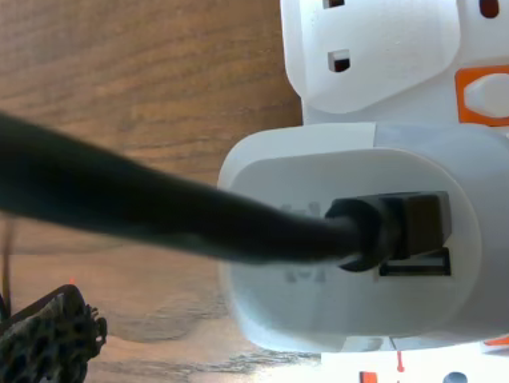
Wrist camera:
Does the white adapter @ (416, 51) sit on the left-hand side of the gripper in this picture?
no
how much further does the gripper need to advance to be level with the white adapter @ (416, 51)
Measure in cm.
4.0
In the wrist image, what vertical offset does the white adapter @ (416, 51) have from the end effector's pointing axis, in cm? Count up as positive.
+4.8
